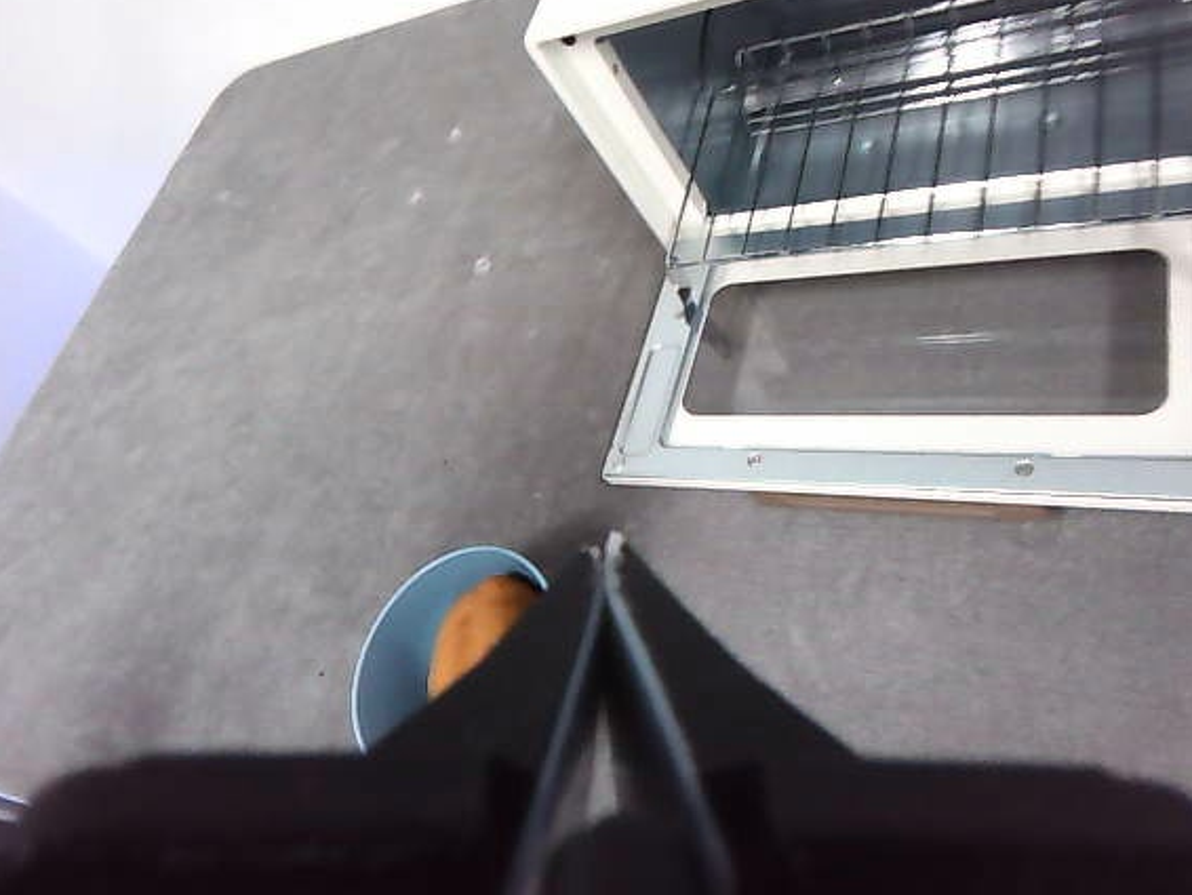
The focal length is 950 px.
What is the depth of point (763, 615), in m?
0.459
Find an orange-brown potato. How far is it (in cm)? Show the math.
Location: (495, 605)
Edge pixels: (428, 675), (518, 578)
Apparent size = √((518 − 428)² + (675 − 578)²) = 132 px
True size ≈ 6.6 cm
Depth = focal length × true size ÷ apparent size = 950 × 6.6 ÷ 132 = 47.5 cm
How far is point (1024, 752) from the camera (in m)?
0.376
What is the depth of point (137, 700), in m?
0.632
